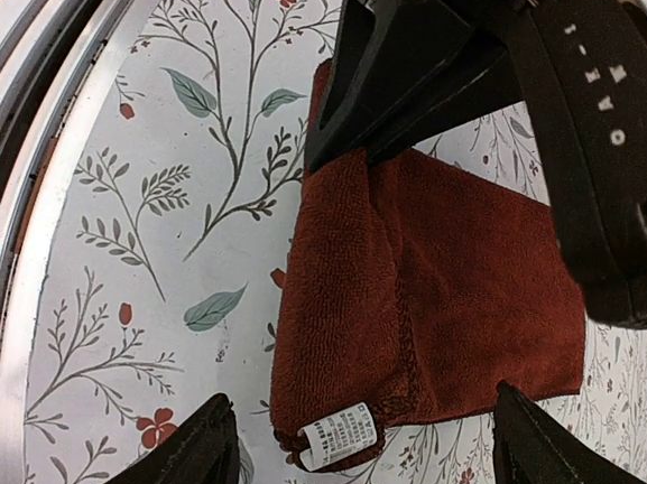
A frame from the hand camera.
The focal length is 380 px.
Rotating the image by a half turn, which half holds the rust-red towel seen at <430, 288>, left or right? left
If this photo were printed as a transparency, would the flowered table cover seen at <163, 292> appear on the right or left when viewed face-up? left
